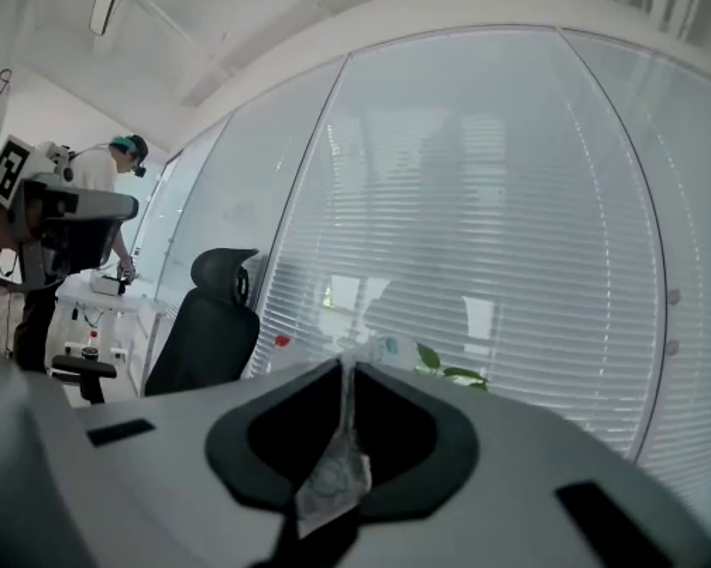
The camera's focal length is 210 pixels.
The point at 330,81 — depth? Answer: approximately 808mm
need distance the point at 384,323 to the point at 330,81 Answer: approximately 1187mm
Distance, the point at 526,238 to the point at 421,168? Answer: approximately 336mm
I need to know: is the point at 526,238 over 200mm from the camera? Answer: yes
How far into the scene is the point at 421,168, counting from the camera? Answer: approximately 537mm
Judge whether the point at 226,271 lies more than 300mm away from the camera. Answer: yes
